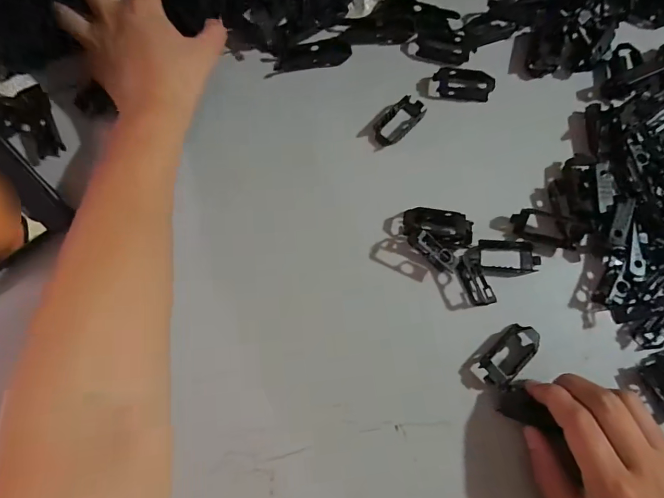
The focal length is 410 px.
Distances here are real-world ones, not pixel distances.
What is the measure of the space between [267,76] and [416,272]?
0.686ft

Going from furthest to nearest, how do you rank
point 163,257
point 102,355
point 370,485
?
point 370,485 > point 163,257 > point 102,355

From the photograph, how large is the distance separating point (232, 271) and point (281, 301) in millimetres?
47

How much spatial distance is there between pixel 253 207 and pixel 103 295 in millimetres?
155

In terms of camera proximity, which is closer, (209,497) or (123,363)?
(123,363)

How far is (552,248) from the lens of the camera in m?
0.31

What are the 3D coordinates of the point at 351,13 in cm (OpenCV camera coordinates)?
(1.7, -21.5, 37.0)

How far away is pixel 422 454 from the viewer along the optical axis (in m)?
0.29

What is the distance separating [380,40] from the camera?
0.36 meters

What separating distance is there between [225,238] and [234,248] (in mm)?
11

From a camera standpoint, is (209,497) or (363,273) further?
(363,273)

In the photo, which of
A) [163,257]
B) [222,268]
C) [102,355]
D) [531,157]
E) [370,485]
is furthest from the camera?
[531,157]

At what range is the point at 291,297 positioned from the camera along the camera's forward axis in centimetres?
34.0

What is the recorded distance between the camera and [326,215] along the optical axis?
35.1 cm

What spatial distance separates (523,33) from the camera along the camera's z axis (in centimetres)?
36.8

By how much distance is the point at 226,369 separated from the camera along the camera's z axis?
0.31 meters

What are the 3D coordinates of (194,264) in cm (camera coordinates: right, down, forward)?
(-10.9, 1.2, 32.0)

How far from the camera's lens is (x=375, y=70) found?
349 mm

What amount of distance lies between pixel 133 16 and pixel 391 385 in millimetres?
331

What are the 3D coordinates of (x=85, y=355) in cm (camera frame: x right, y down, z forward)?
(-11.6, 5.0, 19.1)

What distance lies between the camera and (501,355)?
293mm

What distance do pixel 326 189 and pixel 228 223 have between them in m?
0.09

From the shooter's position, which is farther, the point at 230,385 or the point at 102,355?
the point at 230,385
